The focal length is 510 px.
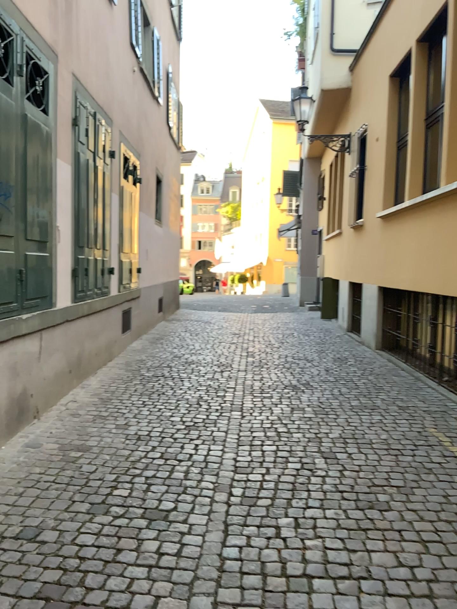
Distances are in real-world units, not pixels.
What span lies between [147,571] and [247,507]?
749 mm

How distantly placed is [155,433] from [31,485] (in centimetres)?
110

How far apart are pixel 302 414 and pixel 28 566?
2.68 metres

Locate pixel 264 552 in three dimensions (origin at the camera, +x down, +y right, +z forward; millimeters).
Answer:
(1167, 168, 2344)

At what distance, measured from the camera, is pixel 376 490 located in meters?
2.97

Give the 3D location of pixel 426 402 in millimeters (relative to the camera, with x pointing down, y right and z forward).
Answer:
(959, 1825, 4695)

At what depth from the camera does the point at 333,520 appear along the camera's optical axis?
2621mm

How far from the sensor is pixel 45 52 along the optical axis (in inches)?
166

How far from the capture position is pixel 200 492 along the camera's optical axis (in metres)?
2.96

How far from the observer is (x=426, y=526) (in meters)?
2.57

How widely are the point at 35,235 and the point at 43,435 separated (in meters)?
1.54

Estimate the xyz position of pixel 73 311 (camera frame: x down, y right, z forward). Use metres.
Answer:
(0.13, -1.49, 4.95)

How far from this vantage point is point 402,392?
4961mm

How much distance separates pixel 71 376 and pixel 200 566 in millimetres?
3015

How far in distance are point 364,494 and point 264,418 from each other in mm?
1467

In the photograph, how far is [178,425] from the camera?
4090 millimetres

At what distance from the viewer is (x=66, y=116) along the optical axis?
188 inches

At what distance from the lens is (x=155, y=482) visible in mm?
3070
